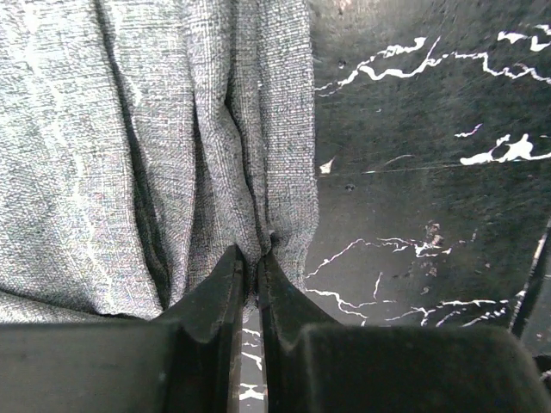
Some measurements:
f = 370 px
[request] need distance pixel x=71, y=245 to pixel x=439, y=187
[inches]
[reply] Approx. 5.7 inches
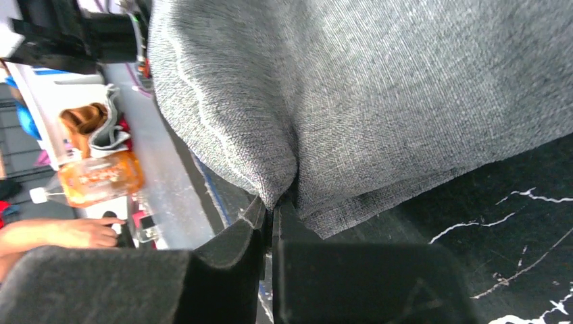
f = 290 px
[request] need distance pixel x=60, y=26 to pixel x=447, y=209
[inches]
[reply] Approx. 15.7 inches
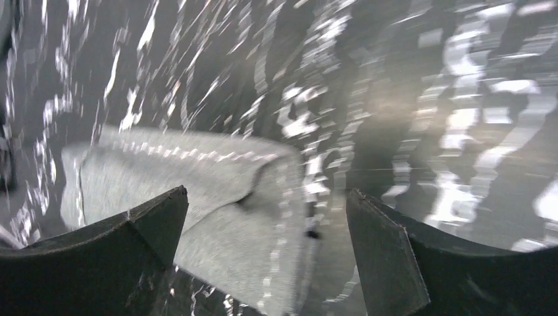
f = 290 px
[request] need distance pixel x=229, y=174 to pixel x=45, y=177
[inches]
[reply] Approx. 11.8 inches
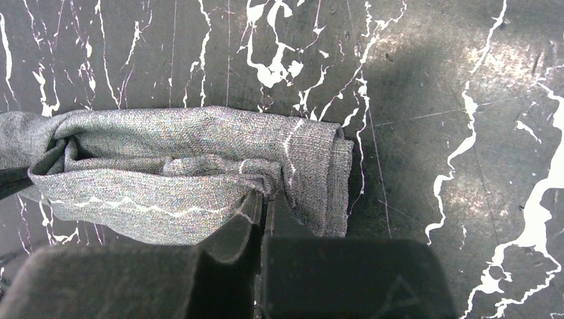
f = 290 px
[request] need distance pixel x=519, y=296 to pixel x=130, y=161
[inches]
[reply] Approx. 8.4 inches
